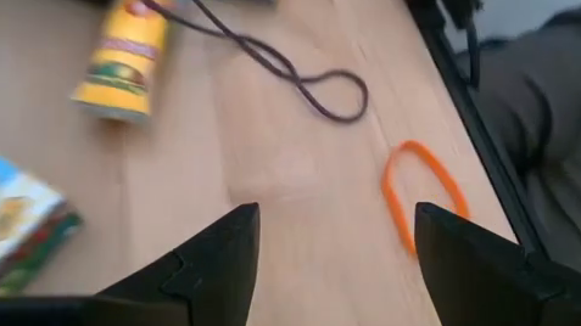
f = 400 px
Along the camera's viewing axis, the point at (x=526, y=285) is 2.4 inches out.
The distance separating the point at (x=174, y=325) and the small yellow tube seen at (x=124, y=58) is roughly 6.4 inches.
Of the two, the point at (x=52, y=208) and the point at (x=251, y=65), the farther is the point at (x=251, y=65).
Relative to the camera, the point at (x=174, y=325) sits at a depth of 2.2 inches.
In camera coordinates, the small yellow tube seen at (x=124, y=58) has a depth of 7.4 inches.
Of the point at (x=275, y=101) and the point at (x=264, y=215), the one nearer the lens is the point at (x=264, y=215).
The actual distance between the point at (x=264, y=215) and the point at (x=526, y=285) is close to 5.6 inches.
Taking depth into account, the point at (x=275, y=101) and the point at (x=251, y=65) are 1.1 inches apart.
